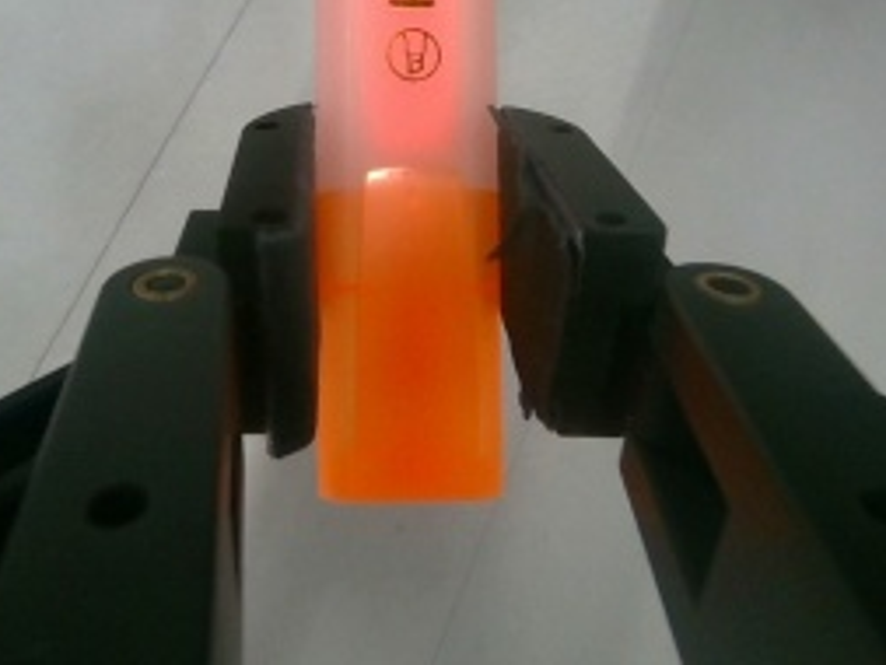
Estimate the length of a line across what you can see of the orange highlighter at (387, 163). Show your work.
True span ≈ 2.1 cm
Endpoints: (319, 164), (491, 162)
Span in pixels = √((491 − 319)² + (164 − 162)²) = 172 px
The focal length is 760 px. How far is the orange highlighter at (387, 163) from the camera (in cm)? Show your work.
Distance from the camera = focal length × true span / span in pixels = 760 × 2.1 / 172 = 9.3 cm
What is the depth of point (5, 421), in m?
0.072
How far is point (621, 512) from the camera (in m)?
0.153
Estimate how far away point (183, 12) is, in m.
0.163
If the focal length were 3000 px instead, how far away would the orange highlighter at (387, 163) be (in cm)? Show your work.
Distance from the camera = focal length × true span / span in pixels = 3000 × 2.1 / 172 = 36.6 cm
